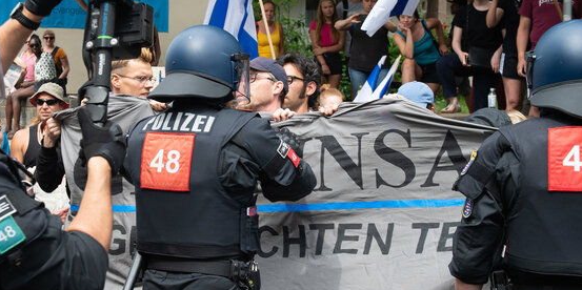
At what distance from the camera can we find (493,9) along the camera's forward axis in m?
8.06

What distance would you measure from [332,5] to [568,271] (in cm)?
792

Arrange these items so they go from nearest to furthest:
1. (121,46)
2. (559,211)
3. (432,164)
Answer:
1. (121,46)
2. (559,211)
3. (432,164)

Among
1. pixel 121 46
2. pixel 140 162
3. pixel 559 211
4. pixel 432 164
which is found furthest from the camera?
pixel 432 164

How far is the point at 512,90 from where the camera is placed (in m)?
7.83

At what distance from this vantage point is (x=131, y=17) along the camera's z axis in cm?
244

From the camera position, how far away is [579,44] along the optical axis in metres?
3.14

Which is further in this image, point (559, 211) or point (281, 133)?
point (281, 133)

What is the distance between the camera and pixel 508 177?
10.1 ft

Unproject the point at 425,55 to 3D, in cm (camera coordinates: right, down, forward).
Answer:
(169, -113, 955)

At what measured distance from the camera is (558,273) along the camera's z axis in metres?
3.01

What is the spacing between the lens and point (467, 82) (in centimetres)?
1136

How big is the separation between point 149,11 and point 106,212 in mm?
721

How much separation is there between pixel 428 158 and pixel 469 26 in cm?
436

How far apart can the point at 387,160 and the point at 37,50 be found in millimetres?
10651

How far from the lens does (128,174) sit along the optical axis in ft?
12.5

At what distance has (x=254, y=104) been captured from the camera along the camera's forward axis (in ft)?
16.0

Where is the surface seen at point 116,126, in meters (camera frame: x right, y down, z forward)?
(-0.55, -0.06, 2.33)

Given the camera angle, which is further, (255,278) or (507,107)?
(507,107)

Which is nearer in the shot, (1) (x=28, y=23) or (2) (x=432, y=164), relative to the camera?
(1) (x=28, y=23)

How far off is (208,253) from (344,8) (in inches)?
290

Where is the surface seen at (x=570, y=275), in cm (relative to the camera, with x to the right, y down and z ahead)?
(108, 50, 300)

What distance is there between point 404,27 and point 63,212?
18.9 ft
